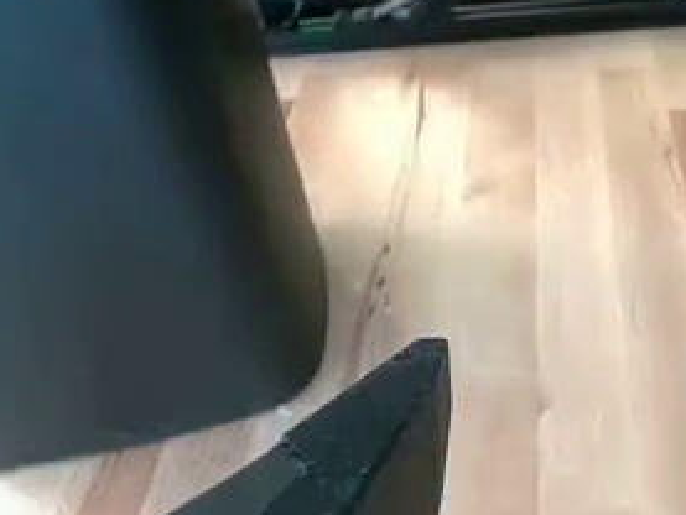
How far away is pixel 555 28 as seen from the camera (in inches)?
23.38

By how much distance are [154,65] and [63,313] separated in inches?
4.50

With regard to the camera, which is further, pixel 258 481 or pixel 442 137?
pixel 442 137

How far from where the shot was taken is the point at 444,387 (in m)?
0.10

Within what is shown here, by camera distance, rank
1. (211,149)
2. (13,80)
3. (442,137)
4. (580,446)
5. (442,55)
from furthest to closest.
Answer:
(442,55)
(442,137)
(580,446)
(211,149)
(13,80)

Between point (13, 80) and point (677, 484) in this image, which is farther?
point (677, 484)

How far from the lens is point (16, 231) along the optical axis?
0.991ft

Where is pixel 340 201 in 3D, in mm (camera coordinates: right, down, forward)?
(0, -35, 506)

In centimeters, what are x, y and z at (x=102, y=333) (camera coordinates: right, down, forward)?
(-9.3, 3.0, 34.3)

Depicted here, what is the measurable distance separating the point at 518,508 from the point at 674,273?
15.6 cm

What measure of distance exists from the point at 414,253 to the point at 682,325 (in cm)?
15.4

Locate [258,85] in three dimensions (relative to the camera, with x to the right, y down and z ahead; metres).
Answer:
(-0.034, -0.074, 0.353)

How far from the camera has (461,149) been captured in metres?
0.52

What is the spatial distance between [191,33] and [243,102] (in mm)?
51

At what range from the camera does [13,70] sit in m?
0.26

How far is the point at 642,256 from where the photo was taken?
0.41 metres

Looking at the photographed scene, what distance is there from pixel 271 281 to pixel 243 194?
0.153ft

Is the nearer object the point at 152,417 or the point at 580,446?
the point at 580,446

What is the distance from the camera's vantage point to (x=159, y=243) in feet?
1.03

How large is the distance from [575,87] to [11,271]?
0.38 m

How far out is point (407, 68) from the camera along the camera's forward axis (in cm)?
60.6

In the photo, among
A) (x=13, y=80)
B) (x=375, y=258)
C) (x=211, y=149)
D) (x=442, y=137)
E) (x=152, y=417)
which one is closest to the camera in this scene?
(x=13, y=80)

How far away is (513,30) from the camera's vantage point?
603 millimetres
